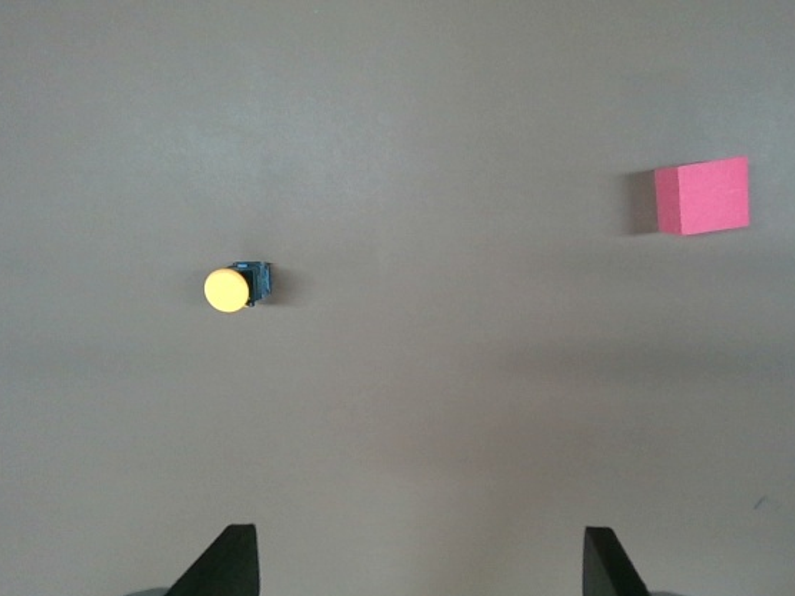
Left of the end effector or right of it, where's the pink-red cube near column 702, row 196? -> right
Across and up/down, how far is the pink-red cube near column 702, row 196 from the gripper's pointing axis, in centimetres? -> right 22 and up 17
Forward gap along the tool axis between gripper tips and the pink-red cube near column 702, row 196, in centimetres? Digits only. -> 33
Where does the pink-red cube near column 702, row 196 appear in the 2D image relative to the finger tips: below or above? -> above
